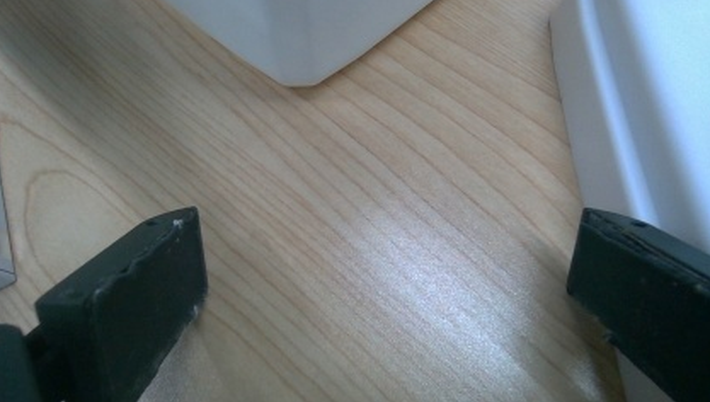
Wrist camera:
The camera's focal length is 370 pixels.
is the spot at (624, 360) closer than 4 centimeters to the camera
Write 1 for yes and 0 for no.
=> 0
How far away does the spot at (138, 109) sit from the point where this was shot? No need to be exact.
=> Roughly 12 centimeters.
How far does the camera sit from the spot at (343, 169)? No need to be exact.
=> The spot at (343, 169) sits about 11 centimeters away.
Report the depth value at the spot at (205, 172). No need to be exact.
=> 11 centimeters from the camera.
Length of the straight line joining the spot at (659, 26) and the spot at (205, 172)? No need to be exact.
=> approx 13 centimeters
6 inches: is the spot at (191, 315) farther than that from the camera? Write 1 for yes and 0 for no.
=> 0
